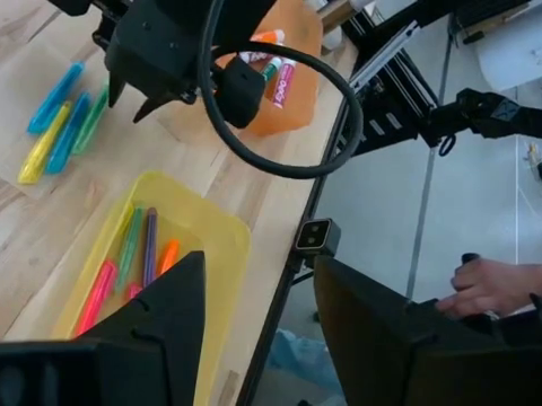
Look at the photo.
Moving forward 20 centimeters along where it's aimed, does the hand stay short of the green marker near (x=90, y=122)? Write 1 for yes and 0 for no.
1

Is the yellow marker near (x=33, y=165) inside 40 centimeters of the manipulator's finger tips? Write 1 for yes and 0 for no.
1

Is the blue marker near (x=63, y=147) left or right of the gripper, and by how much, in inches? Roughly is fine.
It comes to 6 inches to the left.

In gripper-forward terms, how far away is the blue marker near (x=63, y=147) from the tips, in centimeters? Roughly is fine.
It's 22 centimeters.

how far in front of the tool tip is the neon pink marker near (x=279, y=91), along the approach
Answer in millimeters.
The neon pink marker near (x=279, y=91) is 416 millimeters ahead.

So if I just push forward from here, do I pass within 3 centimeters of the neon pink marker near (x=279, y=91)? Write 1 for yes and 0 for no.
0

